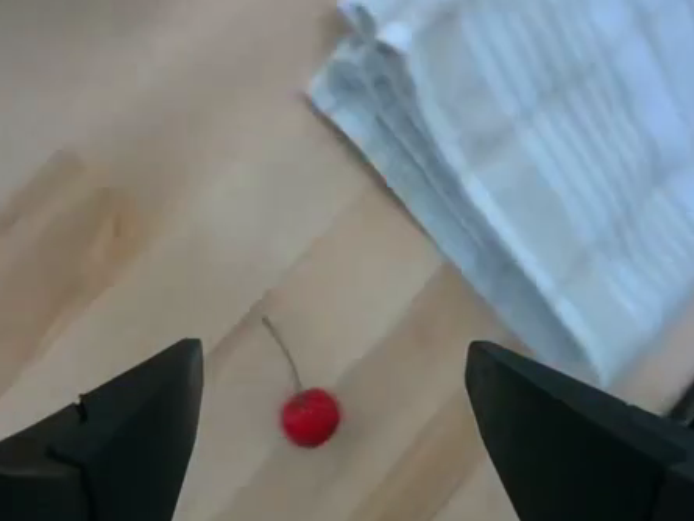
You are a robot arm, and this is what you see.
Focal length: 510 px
Estimate depth: the small red cherry at (x=311, y=417). About 8 in
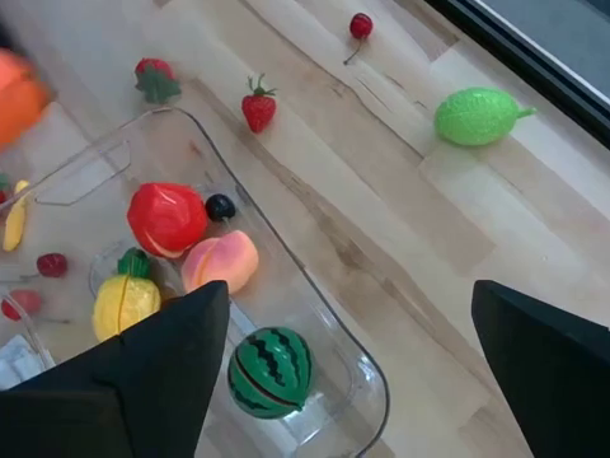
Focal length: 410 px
Estimate depth: the point at (x=389, y=163). About 15 in
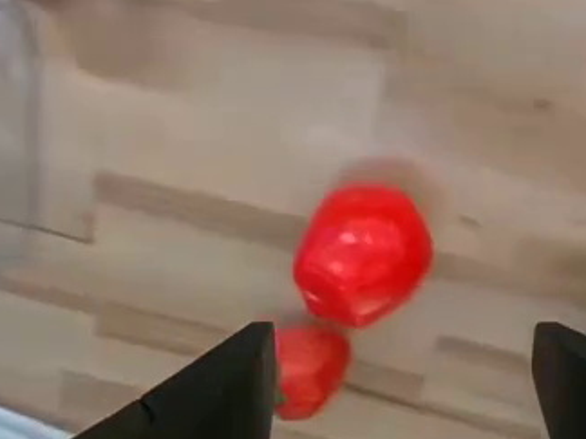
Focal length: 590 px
Estimate depth: the point at (x=427, y=436). About 12 in
